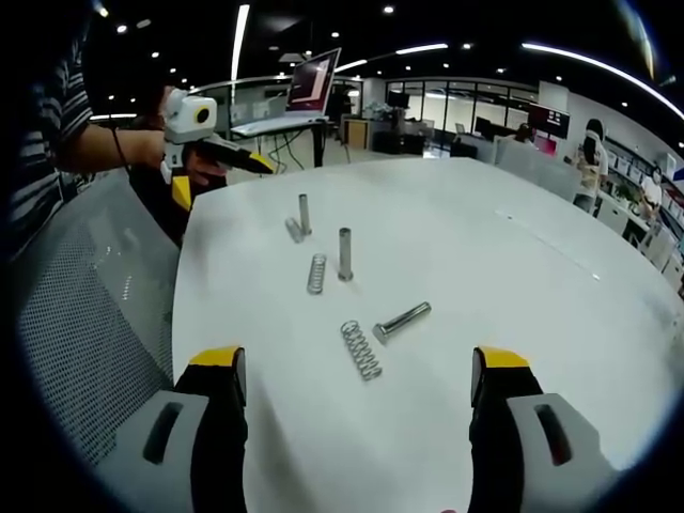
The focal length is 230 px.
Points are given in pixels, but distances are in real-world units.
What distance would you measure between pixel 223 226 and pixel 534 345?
1.549 ft

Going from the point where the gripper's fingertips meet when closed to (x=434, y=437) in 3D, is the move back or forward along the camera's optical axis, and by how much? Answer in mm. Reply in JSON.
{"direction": "back", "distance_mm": 19}

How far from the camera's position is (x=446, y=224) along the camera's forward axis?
1.163 ft

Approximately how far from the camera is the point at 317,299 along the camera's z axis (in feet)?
0.718

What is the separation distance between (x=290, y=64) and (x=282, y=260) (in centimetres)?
584.1

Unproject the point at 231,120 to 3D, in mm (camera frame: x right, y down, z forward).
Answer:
(-2676, -3038, 3936)

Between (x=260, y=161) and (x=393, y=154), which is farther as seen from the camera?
(x=393, y=154)

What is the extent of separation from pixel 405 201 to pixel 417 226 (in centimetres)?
10.3

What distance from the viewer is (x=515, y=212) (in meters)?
0.428

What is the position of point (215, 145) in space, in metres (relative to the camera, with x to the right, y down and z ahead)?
(-0.195, -0.158, 0.258)

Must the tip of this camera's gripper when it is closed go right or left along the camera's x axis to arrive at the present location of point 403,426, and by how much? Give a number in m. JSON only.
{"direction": "right", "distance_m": 0.032}

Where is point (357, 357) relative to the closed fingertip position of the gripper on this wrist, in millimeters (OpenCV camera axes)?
(2, 19, 41)

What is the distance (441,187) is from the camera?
525mm

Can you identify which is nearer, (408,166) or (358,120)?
(408,166)

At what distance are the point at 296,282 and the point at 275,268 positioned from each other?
3.9 centimetres

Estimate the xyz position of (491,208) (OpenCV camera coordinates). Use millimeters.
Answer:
(316, -103, 431)

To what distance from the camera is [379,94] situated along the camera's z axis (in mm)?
4906

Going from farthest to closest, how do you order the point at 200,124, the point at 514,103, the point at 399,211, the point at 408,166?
the point at 514,103
the point at 408,166
the point at 399,211
the point at 200,124

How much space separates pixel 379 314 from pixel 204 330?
0.171 meters

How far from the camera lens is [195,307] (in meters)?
0.202

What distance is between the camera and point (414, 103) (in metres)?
4.689

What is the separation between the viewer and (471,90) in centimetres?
359.7

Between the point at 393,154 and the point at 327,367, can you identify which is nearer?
the point at 327,367

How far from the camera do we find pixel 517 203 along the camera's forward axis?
0.485m

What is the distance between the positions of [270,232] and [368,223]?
0.151 meters

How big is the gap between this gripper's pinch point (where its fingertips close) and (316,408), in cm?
5.3

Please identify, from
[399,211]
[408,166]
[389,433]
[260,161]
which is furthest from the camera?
[408,166]
